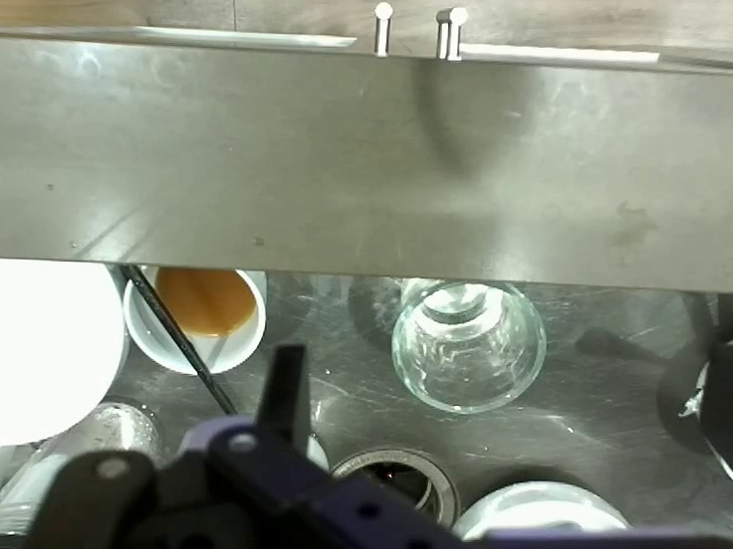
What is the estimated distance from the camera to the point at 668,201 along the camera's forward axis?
0.316m

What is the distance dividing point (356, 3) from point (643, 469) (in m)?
0.906

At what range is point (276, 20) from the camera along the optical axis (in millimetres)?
1229

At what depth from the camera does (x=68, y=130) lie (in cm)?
31.0

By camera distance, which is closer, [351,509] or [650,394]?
[351,509]

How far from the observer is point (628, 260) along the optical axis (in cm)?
32.5

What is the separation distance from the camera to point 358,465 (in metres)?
0.594

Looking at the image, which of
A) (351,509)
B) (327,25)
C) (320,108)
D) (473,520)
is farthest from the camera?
(327,25)

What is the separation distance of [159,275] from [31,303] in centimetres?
7.9

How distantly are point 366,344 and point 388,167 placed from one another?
0.867 feet

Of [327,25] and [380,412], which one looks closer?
[380,412]

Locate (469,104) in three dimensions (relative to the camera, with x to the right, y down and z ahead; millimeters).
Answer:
(43, -70, 304)

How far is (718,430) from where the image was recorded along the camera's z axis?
153 mm

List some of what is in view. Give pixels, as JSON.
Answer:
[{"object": "clear glass", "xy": [470, 357]}]

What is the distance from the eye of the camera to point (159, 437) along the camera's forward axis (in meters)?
0.578

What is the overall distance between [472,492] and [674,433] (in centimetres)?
16.9

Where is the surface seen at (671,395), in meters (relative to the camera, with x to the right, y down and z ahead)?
(0.239, 0.095, 0.566)

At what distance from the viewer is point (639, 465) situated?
584 millimetres
